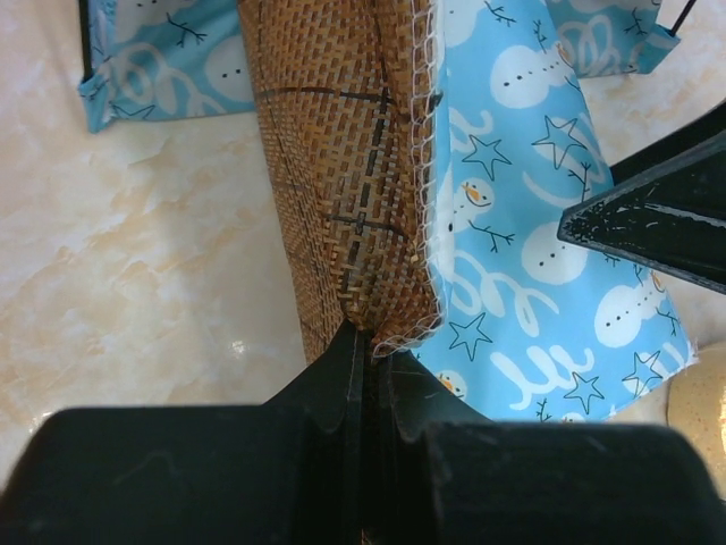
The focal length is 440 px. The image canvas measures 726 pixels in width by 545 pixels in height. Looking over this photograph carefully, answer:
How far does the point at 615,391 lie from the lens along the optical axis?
0.244 m

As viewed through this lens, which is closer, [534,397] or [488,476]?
[488,476]

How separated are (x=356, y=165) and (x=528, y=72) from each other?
176 millimetres

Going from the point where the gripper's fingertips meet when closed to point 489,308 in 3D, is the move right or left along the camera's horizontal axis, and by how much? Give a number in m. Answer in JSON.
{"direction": "right", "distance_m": 0.063}

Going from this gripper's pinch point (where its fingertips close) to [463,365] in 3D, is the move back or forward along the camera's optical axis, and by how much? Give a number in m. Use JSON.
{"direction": "forward", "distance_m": 0.083}

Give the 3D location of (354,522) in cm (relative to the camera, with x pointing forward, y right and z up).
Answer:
(7.3, -0.2, -4.1)

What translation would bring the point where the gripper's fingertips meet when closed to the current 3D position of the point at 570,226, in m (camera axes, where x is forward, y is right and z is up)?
(0.044, 0.087, 0.040)

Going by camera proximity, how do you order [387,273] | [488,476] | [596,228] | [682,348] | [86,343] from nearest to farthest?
[488,476]
[387,273]
[596,228]
[86,343]
[682,348]

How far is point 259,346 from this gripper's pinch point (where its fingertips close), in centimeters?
11.4

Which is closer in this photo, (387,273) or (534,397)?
(387,273)

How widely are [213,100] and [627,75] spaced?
0.968 ft

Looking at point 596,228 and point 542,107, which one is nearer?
point 596,228

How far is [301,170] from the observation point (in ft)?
0.419

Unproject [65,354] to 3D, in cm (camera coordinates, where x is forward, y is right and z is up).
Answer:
(22.1, -15.3, -4.1)

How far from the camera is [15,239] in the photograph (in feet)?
0.730

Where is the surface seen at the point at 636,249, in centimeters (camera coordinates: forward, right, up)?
(18.1, 11.0, 1.0)

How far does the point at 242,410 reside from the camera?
0.034 meters

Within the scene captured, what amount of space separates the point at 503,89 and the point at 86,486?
0.835ft

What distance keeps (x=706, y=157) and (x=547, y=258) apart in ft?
0.294

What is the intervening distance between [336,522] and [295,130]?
0.102 meters

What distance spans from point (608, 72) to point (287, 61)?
0.284m

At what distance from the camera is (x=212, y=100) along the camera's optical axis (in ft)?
0.823

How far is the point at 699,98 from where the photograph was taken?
33.9 cm

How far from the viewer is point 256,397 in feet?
0.786

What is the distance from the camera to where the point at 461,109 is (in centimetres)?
24.0

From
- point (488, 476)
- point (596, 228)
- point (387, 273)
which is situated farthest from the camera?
point (596, 228)

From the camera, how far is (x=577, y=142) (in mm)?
235
